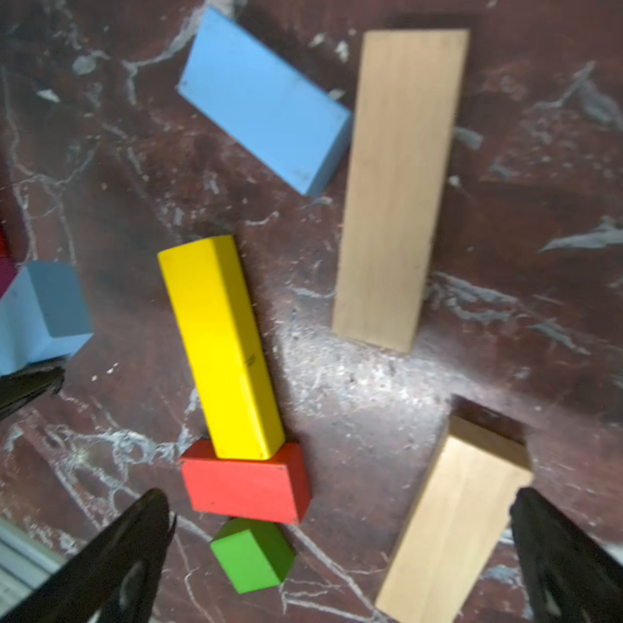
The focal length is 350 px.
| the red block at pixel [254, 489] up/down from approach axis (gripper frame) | 5.3 centimeters down |
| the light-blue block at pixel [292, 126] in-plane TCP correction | 1.6 centimeters to the left, then 8.6 centimeters up |
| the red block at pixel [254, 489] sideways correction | 3.9 centimeters to the left |
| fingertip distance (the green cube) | 10.4 centimeters |
